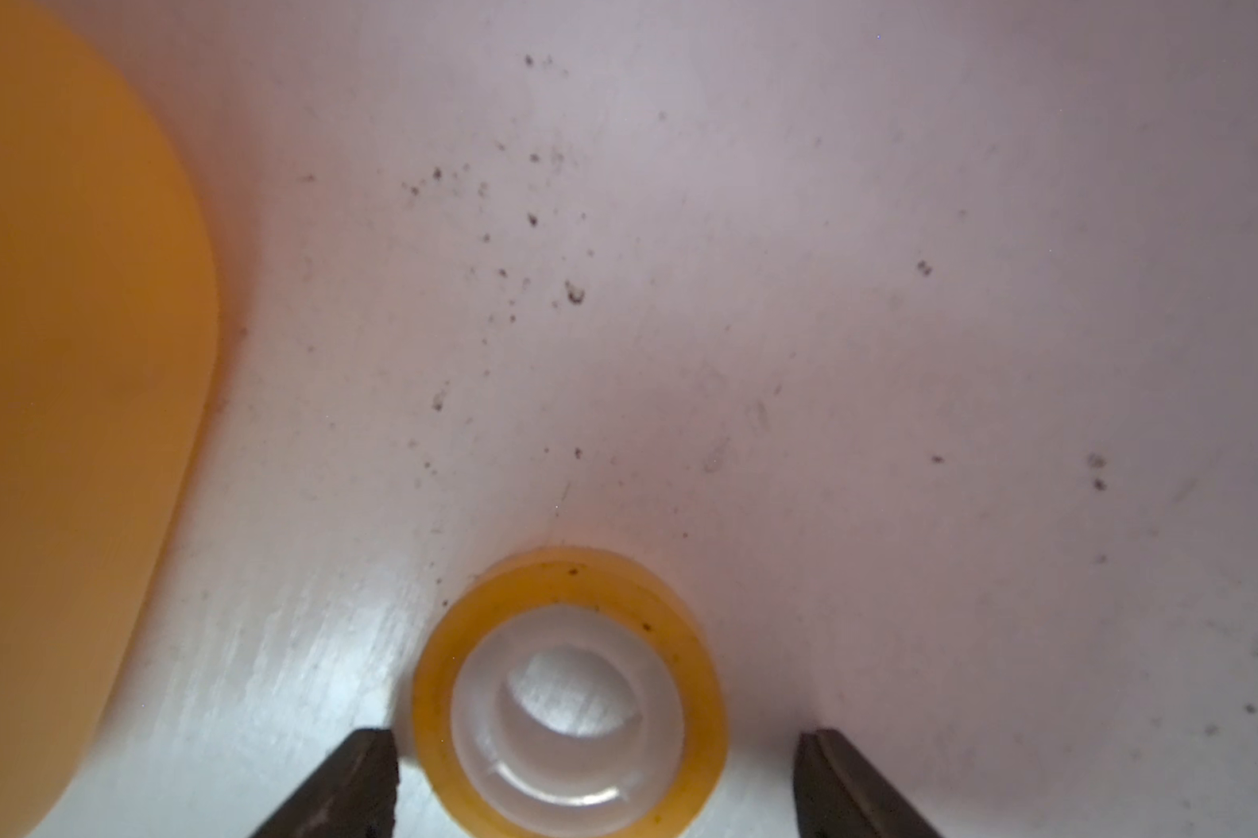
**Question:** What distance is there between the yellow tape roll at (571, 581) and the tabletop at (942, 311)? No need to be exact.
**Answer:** 7 cm.

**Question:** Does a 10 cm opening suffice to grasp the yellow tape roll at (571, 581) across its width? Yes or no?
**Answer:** Yes.

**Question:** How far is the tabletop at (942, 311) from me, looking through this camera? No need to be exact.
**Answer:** 8 cm.

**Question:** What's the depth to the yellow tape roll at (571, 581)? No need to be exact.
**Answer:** 9 cm.

